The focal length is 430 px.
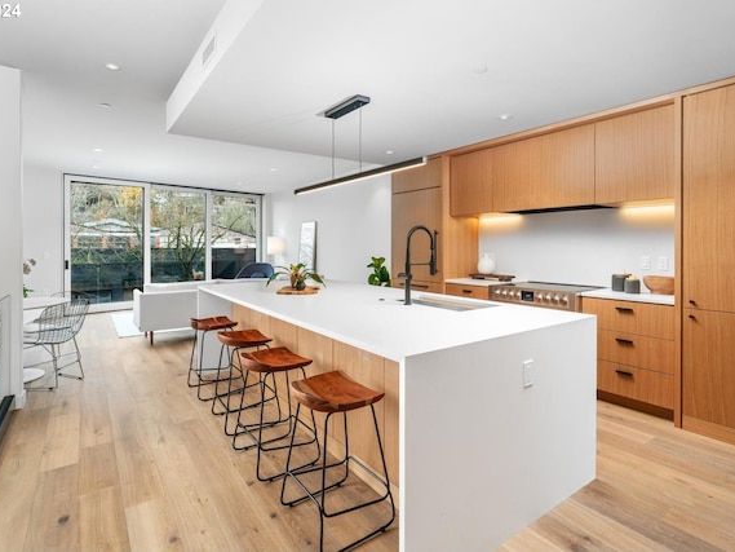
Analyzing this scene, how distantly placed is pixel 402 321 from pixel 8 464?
2.39m

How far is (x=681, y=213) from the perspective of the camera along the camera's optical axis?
116 inches

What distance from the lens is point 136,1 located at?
233cm

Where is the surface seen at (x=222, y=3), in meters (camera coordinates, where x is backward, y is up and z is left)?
(-2.37, 1.48, 0.79)

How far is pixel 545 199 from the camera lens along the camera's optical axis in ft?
12.8

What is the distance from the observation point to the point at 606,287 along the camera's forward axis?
3875mm

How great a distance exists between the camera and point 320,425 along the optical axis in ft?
9.12

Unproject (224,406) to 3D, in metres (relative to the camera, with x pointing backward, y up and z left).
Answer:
(-3.35, -1.00, 1.10)

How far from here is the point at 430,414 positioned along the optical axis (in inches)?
60.7

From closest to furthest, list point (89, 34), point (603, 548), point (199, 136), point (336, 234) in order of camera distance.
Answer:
point (603, 548), point (89, 34), point (199, 136), point (336, 234)

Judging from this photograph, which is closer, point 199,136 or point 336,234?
point 199,136

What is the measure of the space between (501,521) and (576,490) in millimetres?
635

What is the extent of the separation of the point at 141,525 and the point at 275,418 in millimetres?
1284

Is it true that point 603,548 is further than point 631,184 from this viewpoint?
No

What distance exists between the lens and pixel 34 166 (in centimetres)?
704

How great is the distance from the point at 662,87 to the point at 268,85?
2.62m

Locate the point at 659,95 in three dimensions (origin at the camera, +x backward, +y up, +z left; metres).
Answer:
(-3.01, 1.27, -2.05)

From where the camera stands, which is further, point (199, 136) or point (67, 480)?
point (199, 136)

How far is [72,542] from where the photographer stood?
185 centimetres

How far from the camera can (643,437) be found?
2.83 metres

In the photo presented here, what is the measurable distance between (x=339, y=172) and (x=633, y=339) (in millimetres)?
5378

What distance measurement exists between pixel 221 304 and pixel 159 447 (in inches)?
67.9

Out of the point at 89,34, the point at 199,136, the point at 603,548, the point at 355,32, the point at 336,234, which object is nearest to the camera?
the point at 603,548
